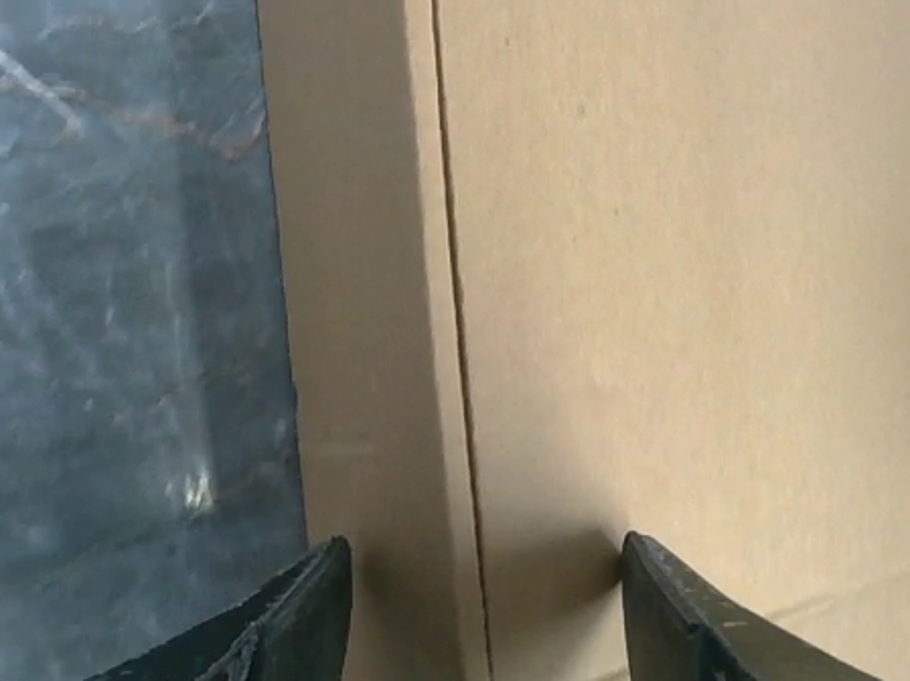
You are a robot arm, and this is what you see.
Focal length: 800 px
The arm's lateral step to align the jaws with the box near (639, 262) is 0.030 metres right.
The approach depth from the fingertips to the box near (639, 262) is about 0.043 metres.
